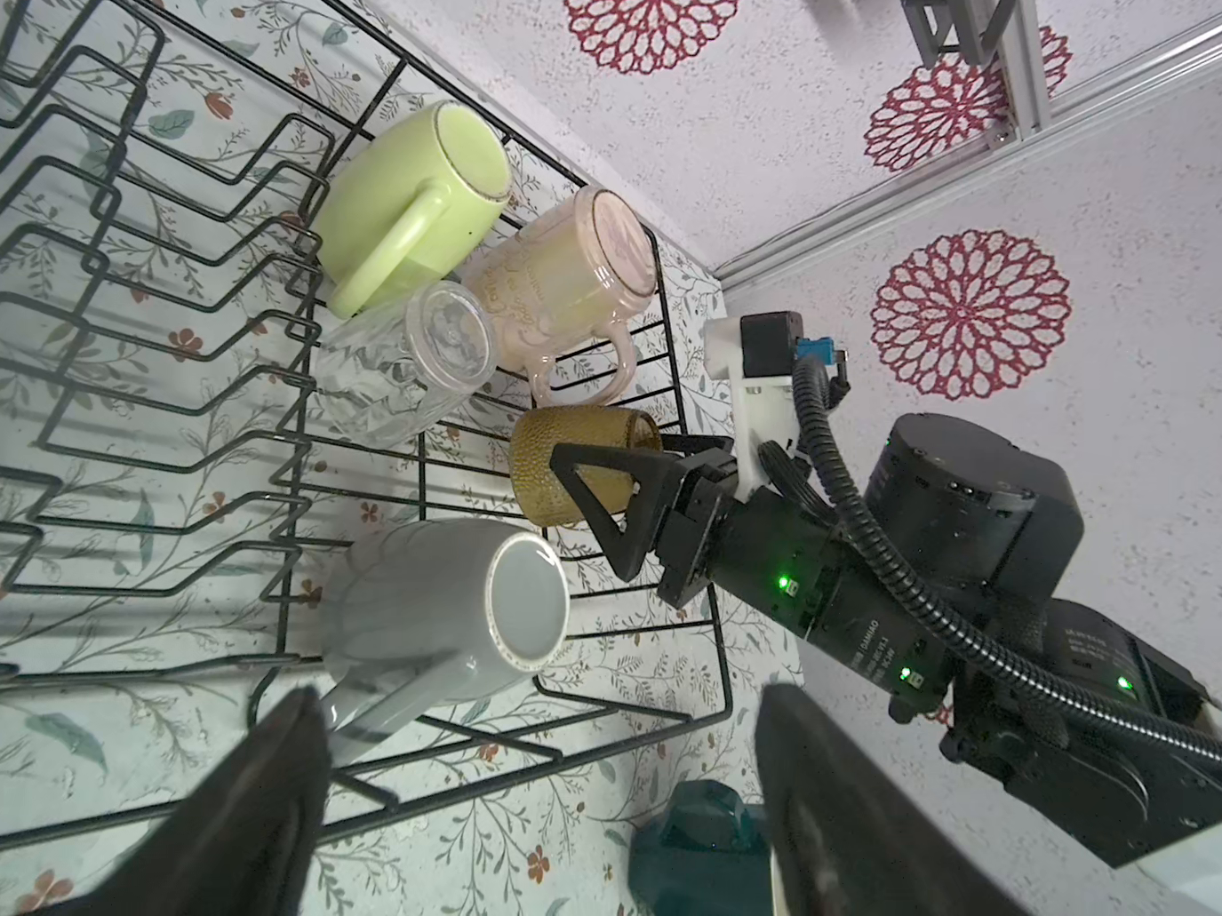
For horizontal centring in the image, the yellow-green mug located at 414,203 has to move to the right.
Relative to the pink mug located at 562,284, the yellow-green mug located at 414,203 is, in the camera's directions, 0.073 m left, 0.027 m up and 0.074 m back.
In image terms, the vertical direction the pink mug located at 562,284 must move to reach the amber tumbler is down.
